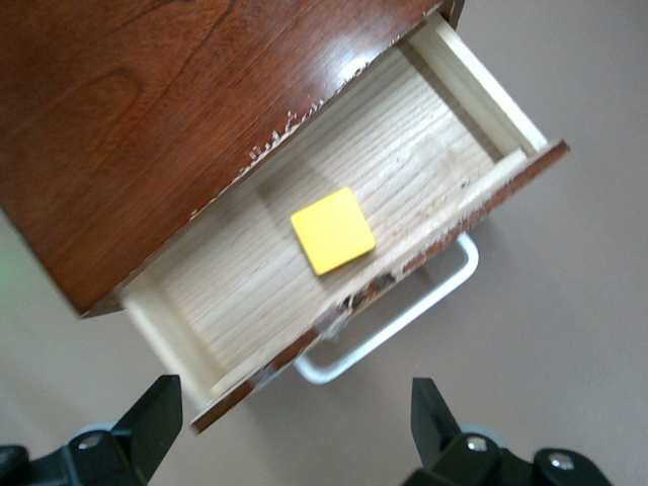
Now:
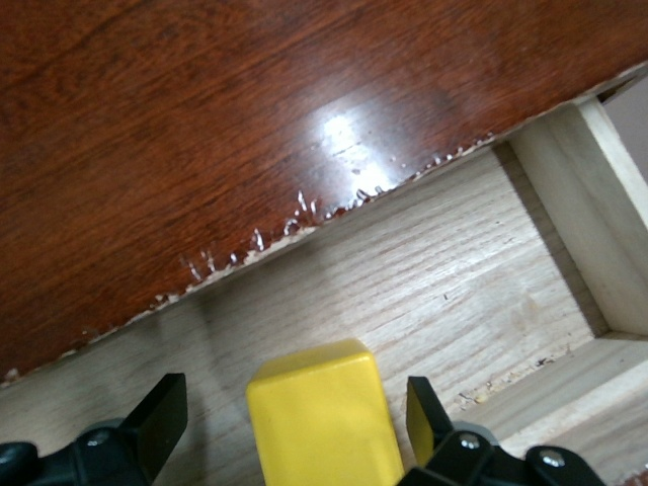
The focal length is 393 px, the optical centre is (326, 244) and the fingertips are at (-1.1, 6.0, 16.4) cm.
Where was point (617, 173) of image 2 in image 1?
[461, 59]
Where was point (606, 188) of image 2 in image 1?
[462, 70]
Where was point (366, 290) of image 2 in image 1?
[350, 167]
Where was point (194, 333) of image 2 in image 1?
[262, 212]
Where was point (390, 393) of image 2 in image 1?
[374, 221]
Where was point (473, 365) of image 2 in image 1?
[421, 195]
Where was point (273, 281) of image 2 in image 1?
[298, 174]
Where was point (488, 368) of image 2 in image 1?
[431, 195]
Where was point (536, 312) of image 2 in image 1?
[455, 156]
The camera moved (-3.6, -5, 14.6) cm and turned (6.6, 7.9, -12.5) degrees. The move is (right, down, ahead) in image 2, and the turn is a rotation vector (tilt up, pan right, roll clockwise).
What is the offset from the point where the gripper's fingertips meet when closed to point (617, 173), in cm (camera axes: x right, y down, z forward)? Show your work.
Match in image 1: (461, 59)
Lens distortion: small
Without the rotation = (461, 59) rotated by (-6.6, -7.9, 12.5) degrees = (428, 142)
Shift in x = 428 − 617 = -189 px
Pixels from centre = 428 − 326 = 102 px
Depth = (focal length × move right − pixels from centre × move ahead) / shift = (393 × (-3.6) − 102 × 14.6) / (-189) = (-1414.8 − 1489.2) / (-189) = -2904 / (-189) = 15.4 cm
Right of the camera ≈ 11.6 cm
Down from the camera ≈ -2.8 cm
Offset = (right, down, depth) − fingertips = (11.6, -2.8, 15.4) − (-1.1, 6.0, 16.4) = (12.7, -8.8, -1.0) cm
If I closed now, would that point be between the fingertips? no
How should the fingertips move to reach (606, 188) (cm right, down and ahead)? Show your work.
Match in image 1: (462, 70)
Lens distortion: small
Without the rotation = (462, 70) rotated by (-6.6, -7.9, 12.5) degrees = (427, 152)
Shift in x = 427 − 606 = -179 px
Pixels from centre = 427 − 326 = 101 px
Depth = (focal length × move right − pixels from centre × move ahead) / shift = (393 × (-3.6) − 101 × 14.6) / (-179) = (-1414.8 − 1474.6) / (-179) = -2889.4 / (-179) = 16.1 cm
Right of the camera = (x − centre x) × depth / focal length = (606 − 326) × 16.1 / 393 = 11.5 cm
Down from the camera = (y − centre y) × depth / focal length = (188 − 244) × 16.1 / 393 = -2.3 cm
Offset = (right, down, depth) − fingertips = (11.5, -2.3, 16.1) − (-1.1, 6.0, 16.4) = (12.6, -8.3, -0.3) cm
If I closed now, would that point be between the fingertips? no
